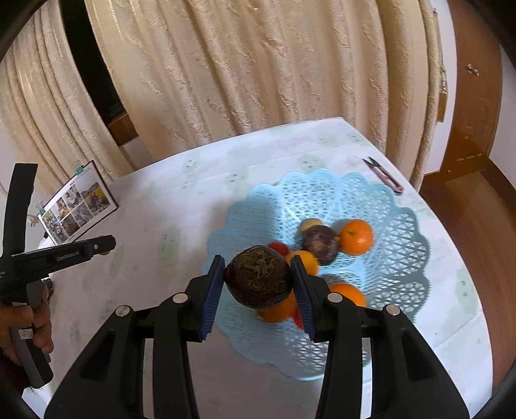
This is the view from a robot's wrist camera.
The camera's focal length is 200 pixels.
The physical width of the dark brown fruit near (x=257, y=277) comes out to 4 cm.
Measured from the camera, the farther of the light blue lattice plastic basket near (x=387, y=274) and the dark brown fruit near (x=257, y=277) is the light blue lattice plastic basket.
